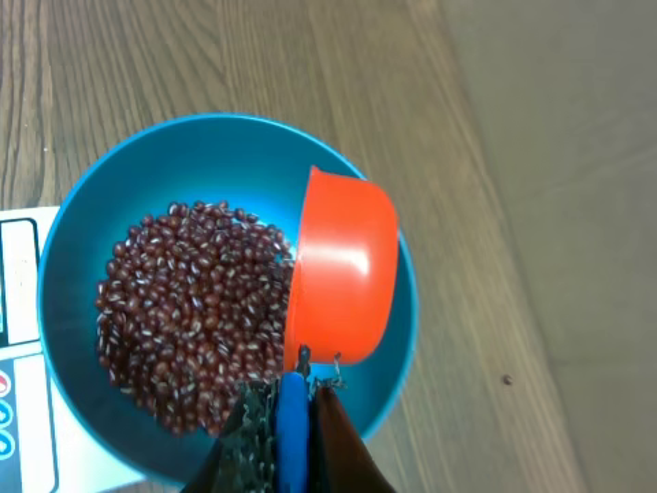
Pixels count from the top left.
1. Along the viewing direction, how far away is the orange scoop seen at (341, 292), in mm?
Somewhere near 121 millimetres.
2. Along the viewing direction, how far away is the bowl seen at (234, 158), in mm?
Somewhere near 239 millimetres.
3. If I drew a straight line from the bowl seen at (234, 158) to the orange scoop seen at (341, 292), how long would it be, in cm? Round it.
That's roughly 14 centimetres.
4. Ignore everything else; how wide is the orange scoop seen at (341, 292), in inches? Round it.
Probably around 1 inch.
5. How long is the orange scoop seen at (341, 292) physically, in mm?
Looks like 55 millimetres.
